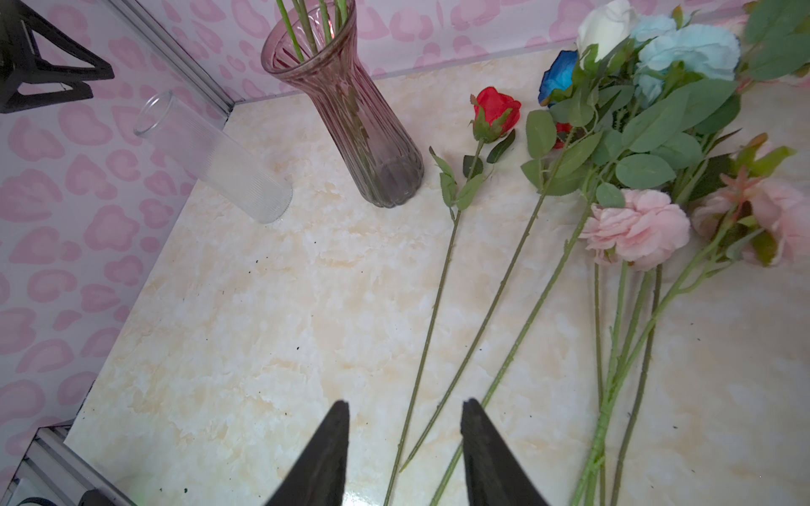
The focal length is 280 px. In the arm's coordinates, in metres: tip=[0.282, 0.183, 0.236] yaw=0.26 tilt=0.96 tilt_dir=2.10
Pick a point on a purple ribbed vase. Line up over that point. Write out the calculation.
Purple ribbed vase: pixel (372, 131)
Going straight down, the gripper lands at: (481, 402)
Offset right in the image ≈ -0.070 m
Offset up in the image ≈ 0.253 m
Image right, in the arm's axes = (cos(yaw), sin(yaw)) = (cos(0.26), sin(0.26)) = (0.966, 0.257)
Image up, in the arm's axes = (-sin(yaw), cos(yaw)) = (-0.257, 0.966)
Move = offset right · image right + offset up · image up = -0.070 · (0.966, 0.257) + 0.253 · (-0.257, 0.966) = (-0.133, 0.226) m
New position = tip + move = (0.282, 0.183) + (-0.133, 0.226) = (0.149, 0.409) m
Length of the move = √((-0.133)² + 0.226²) = 0.262 m
Lined up already (within 0.02 m)? 0.262 ≥ 0.02, so no
